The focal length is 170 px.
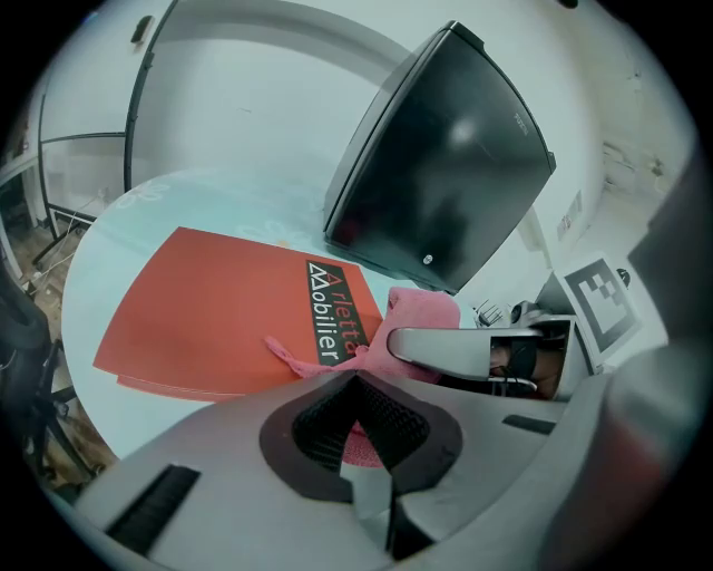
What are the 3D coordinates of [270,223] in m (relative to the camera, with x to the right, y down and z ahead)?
(-0.170, -0.124, 0.298)

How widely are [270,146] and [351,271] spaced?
30.67 inches

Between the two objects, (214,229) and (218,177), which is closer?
(214,229)

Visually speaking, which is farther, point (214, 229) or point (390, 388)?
point (214, 229)

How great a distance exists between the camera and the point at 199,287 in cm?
11.4

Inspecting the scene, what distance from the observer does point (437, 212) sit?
0.27 metres

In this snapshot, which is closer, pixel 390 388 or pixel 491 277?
pixel 390 388

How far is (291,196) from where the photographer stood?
17.92 inches

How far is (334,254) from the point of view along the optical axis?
1.069 ft

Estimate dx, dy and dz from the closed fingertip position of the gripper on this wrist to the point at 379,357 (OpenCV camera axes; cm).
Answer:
(1.0, 0.5, 2.1)

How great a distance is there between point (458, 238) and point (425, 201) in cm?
12.0

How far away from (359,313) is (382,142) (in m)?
0.24

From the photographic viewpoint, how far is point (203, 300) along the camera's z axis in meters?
0.11

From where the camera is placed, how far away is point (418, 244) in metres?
0.32

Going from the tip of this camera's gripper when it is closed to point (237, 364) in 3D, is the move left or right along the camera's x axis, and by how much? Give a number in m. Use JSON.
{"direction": "left", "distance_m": 0.090}

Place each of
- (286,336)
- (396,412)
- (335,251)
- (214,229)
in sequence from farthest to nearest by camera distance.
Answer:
(335,251) → (214,229) → (286,336) → (396,412)

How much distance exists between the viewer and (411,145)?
0.20 meters

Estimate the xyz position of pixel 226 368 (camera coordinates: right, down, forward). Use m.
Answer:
(-0.088, 0.055, 0.090)

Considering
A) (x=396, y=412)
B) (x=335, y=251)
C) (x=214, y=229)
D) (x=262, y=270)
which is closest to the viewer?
(x=396, y=412)

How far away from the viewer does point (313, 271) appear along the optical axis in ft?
0.66

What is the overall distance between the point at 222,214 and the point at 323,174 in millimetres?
603

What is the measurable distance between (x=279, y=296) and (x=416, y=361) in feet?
0.43

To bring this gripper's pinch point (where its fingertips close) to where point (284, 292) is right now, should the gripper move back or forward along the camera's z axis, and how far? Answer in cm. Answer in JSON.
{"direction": "forward", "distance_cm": 4.8}

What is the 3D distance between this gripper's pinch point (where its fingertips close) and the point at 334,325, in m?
0.06

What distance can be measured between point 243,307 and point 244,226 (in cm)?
20.2

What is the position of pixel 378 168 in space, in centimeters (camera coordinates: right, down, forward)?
(3.2, -17.7, 22.1)

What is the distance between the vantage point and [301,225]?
0.35 metres
